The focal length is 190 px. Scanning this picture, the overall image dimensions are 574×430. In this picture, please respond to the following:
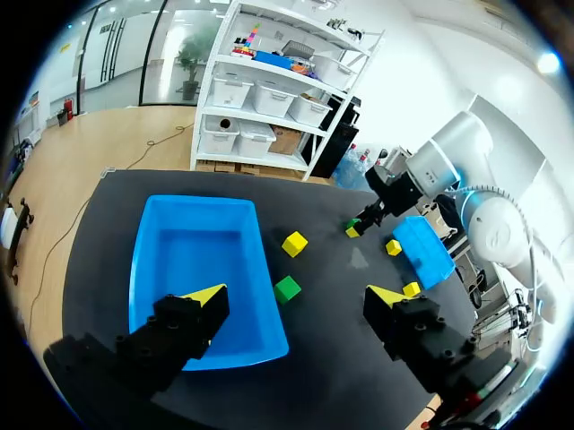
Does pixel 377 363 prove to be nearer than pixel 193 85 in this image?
Yes

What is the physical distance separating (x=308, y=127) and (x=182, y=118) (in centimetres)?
166.8

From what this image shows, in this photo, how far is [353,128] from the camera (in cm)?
168.2

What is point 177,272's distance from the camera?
0.23m

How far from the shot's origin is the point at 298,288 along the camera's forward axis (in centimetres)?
27.9

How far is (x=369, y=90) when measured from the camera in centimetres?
176.9

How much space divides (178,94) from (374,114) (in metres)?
2.78

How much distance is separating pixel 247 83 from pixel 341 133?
102.7 centimetres

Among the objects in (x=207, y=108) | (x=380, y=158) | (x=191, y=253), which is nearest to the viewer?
(x=191, y=253)

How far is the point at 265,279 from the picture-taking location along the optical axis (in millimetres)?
219

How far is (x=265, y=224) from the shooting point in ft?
1.22

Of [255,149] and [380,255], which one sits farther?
[255,149]

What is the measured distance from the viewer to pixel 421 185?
287 millimetres

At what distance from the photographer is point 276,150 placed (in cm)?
173.1

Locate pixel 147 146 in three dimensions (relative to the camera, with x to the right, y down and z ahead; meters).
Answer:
(-1.442, -0.707, 1.314)

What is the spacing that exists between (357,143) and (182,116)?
94.28 inches

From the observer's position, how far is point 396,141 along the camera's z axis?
2.41m

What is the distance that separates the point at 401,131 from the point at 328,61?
1.80 m

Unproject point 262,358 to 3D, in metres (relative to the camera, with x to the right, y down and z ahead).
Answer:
(-0.034, 0.143, 0.152)

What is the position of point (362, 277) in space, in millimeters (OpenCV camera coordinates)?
(144, 126, 376)

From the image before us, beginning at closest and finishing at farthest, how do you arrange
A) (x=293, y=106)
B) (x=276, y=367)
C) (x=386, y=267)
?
(x=276, y=367) < (x=386, y=267) < (x=293, y=106)

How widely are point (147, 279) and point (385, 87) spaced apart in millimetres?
2678

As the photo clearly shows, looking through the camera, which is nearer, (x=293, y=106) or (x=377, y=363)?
(x=377, y=363)
